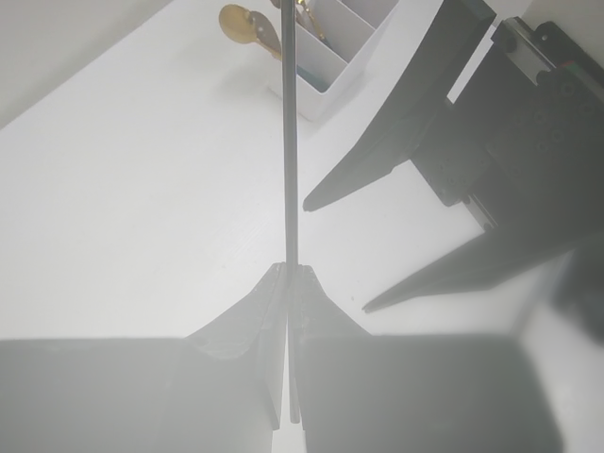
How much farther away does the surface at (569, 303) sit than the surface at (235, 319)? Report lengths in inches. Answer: 17.8 inches
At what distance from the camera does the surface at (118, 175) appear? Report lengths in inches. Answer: 18.8 inches
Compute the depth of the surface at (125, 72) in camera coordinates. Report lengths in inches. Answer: 20.3 inches
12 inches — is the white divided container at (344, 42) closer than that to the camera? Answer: no
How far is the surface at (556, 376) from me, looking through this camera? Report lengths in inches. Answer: 20.1 inches
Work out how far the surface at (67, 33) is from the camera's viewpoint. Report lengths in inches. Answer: 18.4 inches
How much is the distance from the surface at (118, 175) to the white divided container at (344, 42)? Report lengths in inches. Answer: 14.1 inches
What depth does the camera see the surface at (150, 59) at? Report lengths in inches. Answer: 20.8 inches
